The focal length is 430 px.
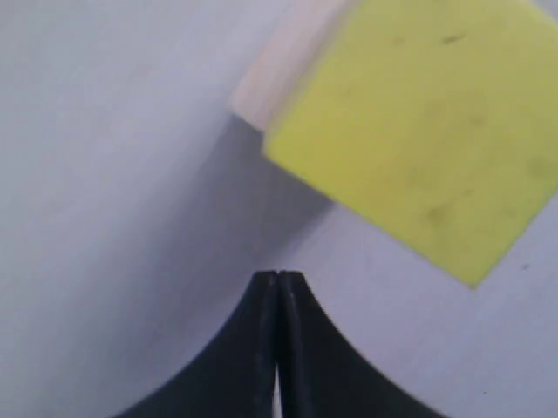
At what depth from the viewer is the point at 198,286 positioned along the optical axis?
0.815ft

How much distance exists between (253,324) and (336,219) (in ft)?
0.521

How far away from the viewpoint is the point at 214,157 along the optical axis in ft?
0.760

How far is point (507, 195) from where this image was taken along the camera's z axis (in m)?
0.096

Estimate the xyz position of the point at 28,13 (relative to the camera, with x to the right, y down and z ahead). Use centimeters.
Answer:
(-12.3, -8.7, 21.3)

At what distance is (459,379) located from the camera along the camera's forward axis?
0.868ft

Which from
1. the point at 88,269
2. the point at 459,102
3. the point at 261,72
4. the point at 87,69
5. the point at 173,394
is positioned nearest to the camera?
the point at 173,394

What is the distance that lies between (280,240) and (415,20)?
0.169 metres

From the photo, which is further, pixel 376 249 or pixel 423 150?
pixel 376 249

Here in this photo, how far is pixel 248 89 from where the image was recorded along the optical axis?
0.150 meters

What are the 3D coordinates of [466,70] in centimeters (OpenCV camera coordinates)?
(3.9, -2.5, 9.0)

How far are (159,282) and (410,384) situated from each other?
164mm

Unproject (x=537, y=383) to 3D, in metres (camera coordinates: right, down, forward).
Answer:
(0.160, 0.119, 0.266)

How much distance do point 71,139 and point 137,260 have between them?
0.075 m

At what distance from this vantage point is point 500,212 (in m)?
0.097

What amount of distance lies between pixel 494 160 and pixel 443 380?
0.710ft

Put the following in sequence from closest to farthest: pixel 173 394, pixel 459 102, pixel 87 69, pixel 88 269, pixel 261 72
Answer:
pixel 173 394, pixel 459 102, pixel 261 72, pixel 87 69, pixel 88 269

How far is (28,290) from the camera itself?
0.247 metres

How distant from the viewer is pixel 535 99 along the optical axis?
0.092m

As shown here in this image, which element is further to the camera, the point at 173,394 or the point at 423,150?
the point at 423,150

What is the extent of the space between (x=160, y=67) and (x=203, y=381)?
186 millimetres

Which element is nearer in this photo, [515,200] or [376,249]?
[515,200]

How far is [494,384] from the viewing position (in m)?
0.266
